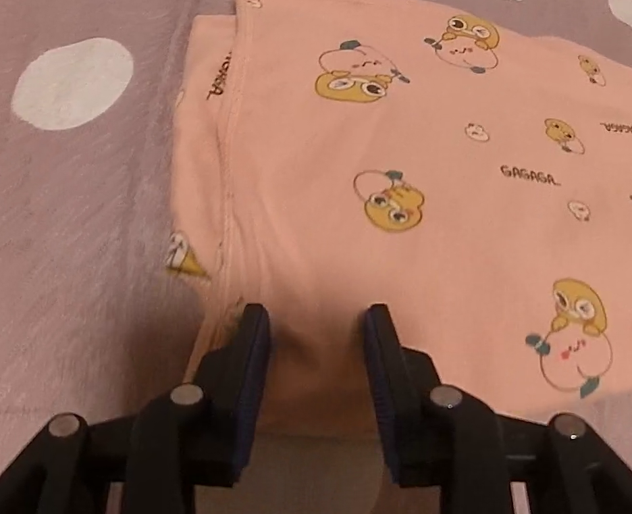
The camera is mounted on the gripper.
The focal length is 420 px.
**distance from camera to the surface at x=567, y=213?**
0.158 m.

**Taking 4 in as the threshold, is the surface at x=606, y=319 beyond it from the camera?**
Yes.

